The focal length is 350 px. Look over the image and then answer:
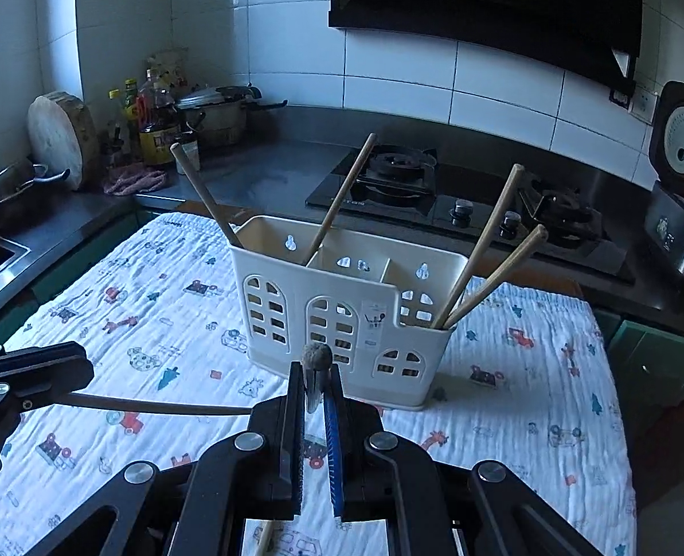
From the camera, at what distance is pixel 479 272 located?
0.529 metres

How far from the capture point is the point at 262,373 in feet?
1.142

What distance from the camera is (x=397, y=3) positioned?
73.9cm

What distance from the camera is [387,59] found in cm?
89.1

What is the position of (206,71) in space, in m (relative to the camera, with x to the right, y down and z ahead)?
(-0.466, -0.743, 1.037)

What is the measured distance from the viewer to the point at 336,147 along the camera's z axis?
3.435 feet

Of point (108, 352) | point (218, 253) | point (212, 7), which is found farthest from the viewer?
point (212, 7)

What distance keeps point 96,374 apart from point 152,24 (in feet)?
3.894

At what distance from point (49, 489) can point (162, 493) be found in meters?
0.299

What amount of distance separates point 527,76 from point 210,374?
106.1 centimetres

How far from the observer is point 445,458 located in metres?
0.277

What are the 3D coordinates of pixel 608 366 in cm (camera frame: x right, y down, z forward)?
(36.8, 11.6, 37.1)

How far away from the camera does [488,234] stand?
0.194 meters

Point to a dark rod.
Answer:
(156, 406)

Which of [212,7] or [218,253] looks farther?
[212,7]

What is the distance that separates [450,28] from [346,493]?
3.357 feet

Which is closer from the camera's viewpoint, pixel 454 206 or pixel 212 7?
pixel 454 206

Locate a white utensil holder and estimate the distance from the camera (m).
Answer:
(345, 314), 0.273 m

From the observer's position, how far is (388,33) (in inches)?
33.14
